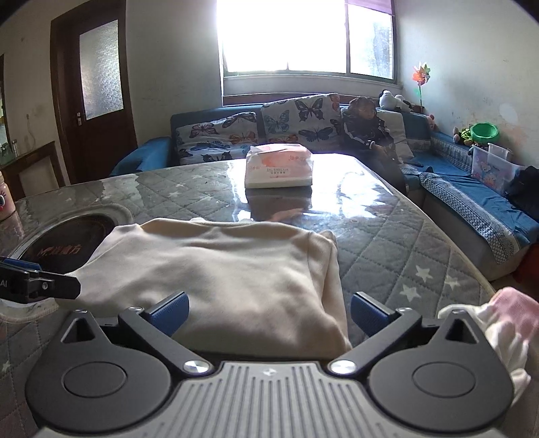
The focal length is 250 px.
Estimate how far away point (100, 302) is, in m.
0.18
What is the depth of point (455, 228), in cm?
115.5
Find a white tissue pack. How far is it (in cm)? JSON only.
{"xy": [283, 164], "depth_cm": 41.3}
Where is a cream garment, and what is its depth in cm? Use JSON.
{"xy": [261, 285], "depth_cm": 20.3}
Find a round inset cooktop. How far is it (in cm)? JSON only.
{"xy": [68, 244], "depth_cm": 31.6}
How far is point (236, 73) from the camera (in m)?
2.19
